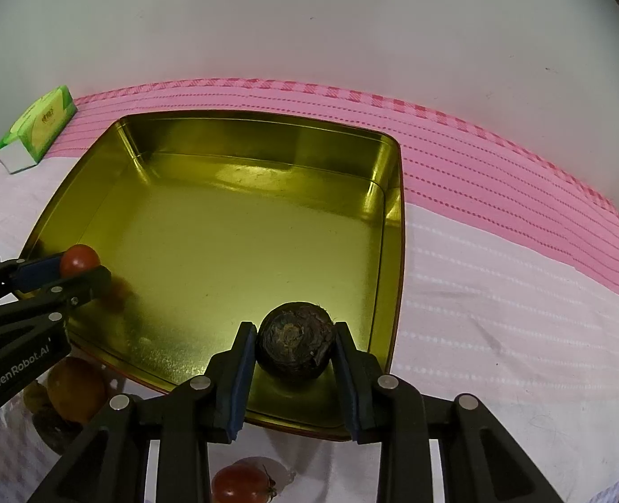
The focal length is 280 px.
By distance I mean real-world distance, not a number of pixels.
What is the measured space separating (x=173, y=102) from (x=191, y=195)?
176 millimetres

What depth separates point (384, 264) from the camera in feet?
0.53

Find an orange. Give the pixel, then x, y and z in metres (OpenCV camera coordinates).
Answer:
(73,388), at (-0.129, 0.075, 0.096)

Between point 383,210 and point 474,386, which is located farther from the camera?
point 383,210

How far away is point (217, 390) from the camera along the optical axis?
0.07m

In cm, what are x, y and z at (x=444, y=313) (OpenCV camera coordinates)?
(8.8, 3.9, 16.0)

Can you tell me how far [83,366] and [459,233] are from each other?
0.27 metres

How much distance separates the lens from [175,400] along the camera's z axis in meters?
0.07

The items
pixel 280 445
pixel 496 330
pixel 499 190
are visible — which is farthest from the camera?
pixel 499 190

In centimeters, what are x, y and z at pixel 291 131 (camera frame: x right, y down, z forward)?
(-1.2, -8.6, 18.4)

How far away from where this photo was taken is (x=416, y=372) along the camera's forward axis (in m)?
0.14

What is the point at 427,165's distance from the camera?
0.743ft

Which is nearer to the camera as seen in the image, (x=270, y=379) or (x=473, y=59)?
(x=270, y=379)

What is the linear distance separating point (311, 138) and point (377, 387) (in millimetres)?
165

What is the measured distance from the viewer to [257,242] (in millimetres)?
180

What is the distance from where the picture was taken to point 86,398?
0.325 feet

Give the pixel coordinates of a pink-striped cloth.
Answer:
[495, 189]

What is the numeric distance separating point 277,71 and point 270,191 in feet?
0.62

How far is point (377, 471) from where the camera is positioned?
0.11 metres
